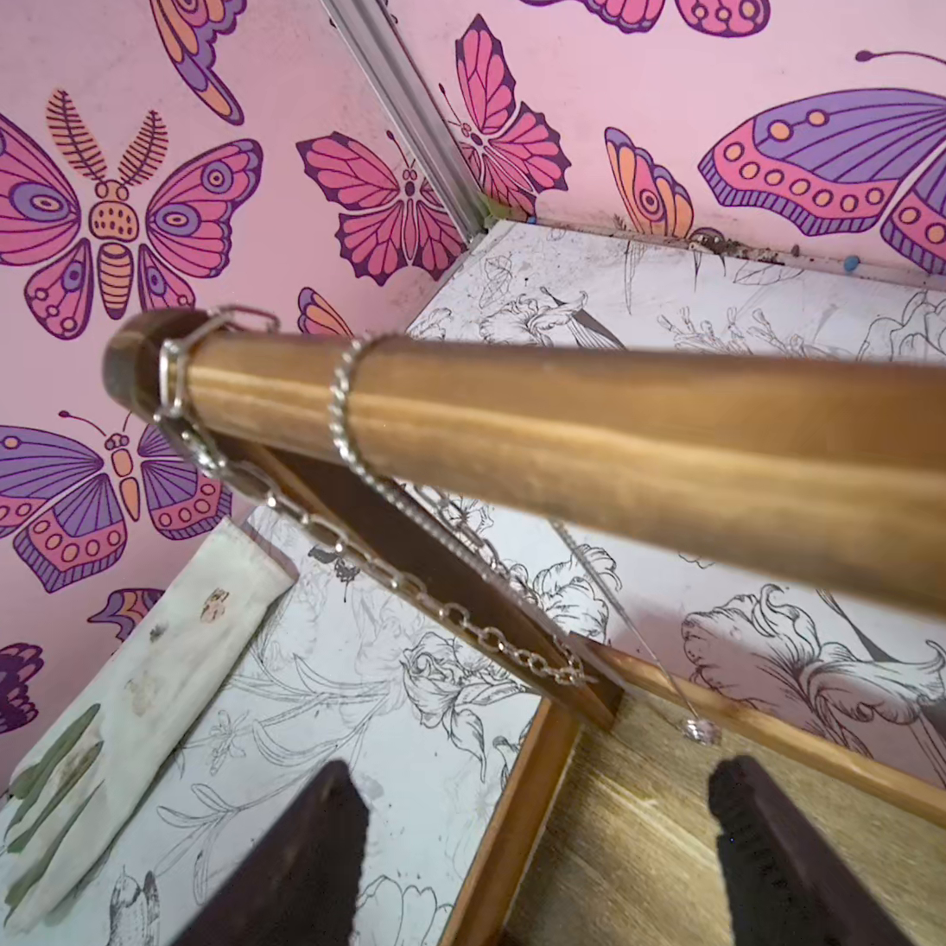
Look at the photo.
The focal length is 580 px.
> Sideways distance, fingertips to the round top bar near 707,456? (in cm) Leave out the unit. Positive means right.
1.3
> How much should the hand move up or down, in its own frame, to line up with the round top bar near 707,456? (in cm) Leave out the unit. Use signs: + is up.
6.8
